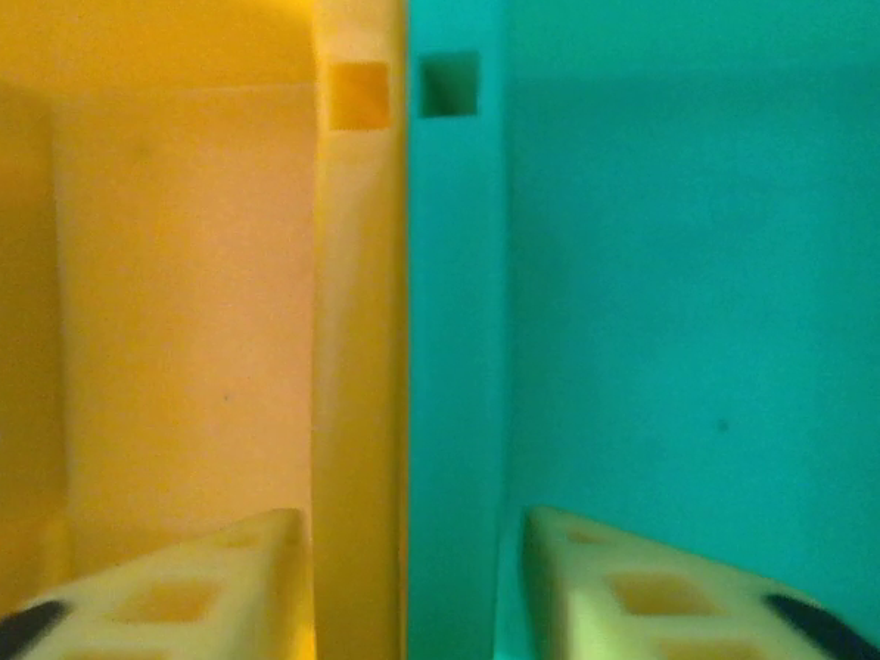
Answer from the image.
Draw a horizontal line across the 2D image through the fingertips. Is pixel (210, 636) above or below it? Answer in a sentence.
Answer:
In the 2D image, pixel (210, 636) is below the fingertips.
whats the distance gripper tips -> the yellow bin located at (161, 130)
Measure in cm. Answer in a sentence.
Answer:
Right now, the yellow bin is 11.8 cm from the gripper tips.
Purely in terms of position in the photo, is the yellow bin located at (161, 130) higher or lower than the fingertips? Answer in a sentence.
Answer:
The yellow bin located at (161, 130) is higher in the photo.
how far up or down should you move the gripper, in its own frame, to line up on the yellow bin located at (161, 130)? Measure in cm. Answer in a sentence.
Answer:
The up/down offset of the yellow bin located at (161, 130) from the tool axis, in the gripper's own frame, is 5.1 cm up.
